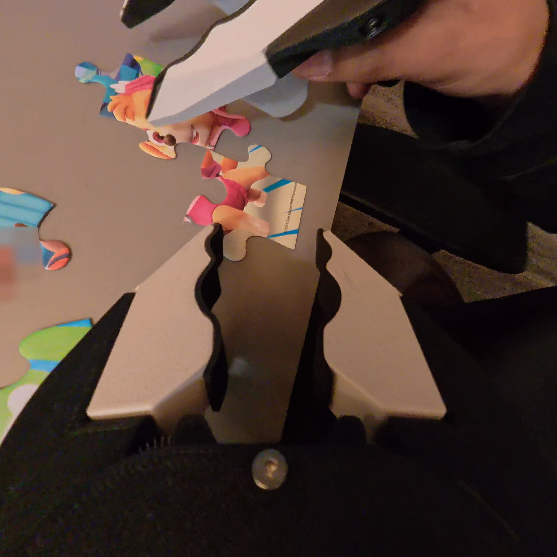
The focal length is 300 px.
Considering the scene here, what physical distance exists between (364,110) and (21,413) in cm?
132.8

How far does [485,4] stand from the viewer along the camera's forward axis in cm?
11.5

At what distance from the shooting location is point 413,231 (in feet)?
0.865

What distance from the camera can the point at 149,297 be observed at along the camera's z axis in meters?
0.093

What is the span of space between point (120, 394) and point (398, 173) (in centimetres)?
26.7

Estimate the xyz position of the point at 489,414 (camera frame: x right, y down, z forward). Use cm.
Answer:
(4.3, 2.8, 6.5)

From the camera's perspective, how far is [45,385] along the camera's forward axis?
6.7 centimetres

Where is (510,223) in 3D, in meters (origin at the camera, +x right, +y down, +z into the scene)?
(0.227, -0.055, 0.296)

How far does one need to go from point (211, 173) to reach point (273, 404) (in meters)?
0.119

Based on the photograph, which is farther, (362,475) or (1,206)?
(1,206)

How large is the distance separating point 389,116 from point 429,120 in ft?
3.853

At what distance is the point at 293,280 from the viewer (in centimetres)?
15.7

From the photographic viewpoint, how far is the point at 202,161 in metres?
0.157

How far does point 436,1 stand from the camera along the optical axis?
0.111 metres

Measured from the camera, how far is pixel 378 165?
10.11 inches

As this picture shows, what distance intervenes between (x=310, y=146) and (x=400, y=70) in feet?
0.199

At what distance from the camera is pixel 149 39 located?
16.3 cm

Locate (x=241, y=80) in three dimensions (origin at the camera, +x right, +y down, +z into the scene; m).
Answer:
(-0.014, -0.077, 0.113)

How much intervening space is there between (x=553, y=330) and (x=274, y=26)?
0.666 ft
